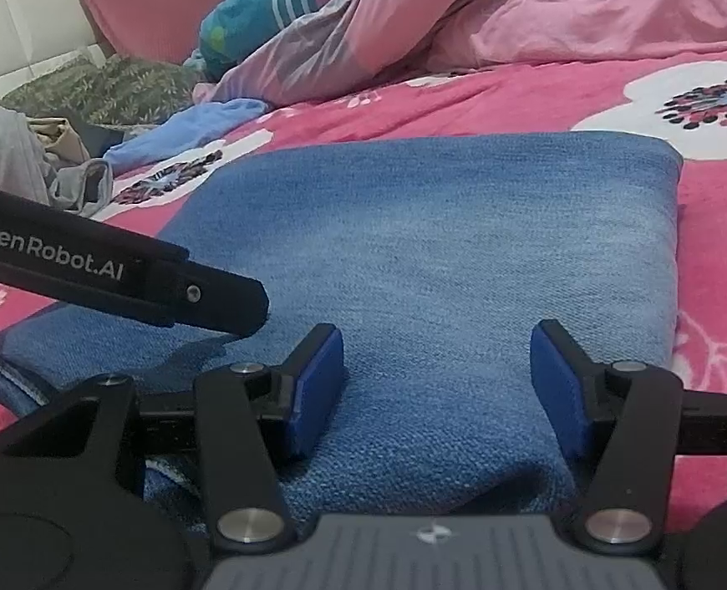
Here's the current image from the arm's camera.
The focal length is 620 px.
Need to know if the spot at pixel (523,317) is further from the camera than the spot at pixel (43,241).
yes
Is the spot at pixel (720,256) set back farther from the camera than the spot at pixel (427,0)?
no
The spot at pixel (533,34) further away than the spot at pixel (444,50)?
no
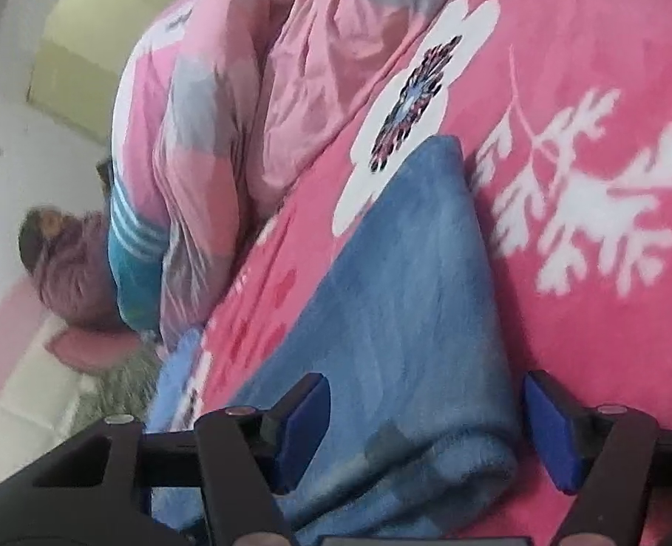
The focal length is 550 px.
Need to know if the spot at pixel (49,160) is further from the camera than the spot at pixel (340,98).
yes
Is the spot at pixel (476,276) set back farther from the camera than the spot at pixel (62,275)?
no
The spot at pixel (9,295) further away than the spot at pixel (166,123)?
yes
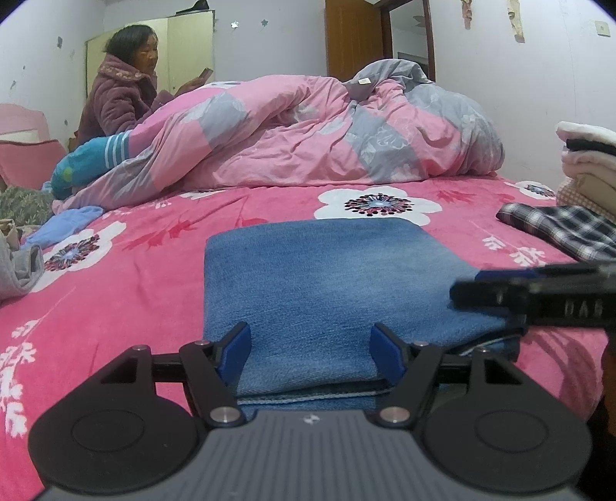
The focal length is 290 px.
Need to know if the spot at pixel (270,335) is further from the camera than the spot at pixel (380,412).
yes
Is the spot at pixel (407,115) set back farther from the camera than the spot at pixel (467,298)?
yes
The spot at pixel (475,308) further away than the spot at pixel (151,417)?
yes
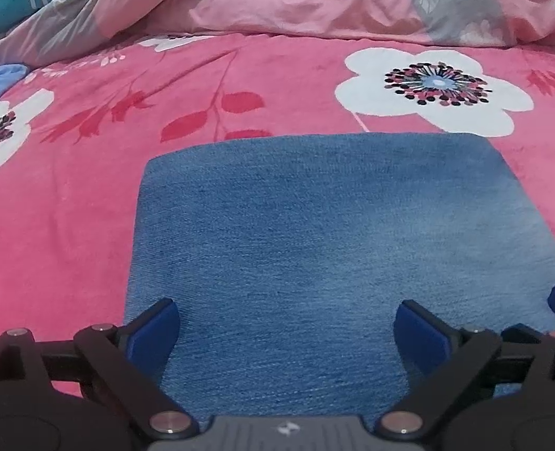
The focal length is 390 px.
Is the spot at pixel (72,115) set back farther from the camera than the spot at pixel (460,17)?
no
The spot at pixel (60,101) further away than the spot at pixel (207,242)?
yes
